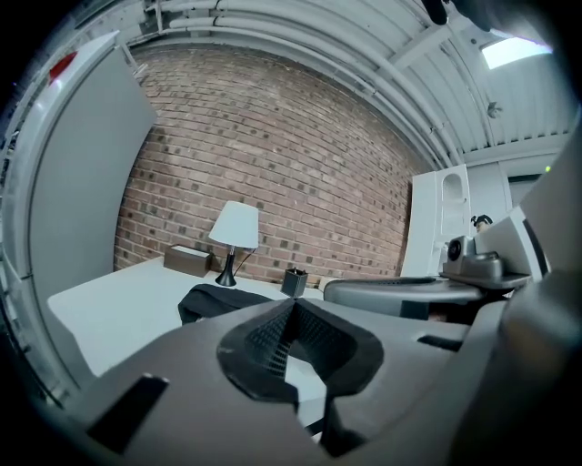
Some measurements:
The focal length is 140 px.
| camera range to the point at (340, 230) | 90.2 centimetres |
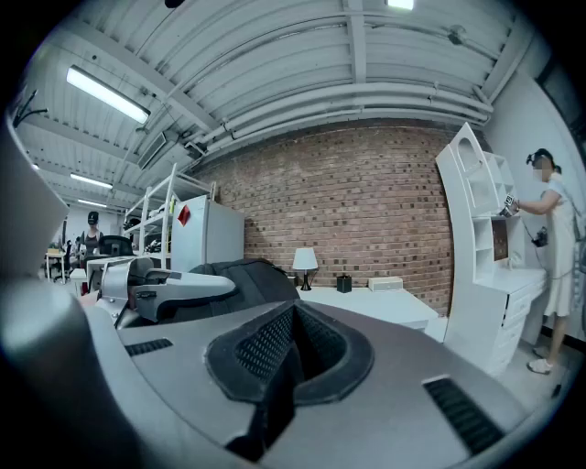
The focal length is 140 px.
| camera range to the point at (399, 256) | 104.5 centimetres |
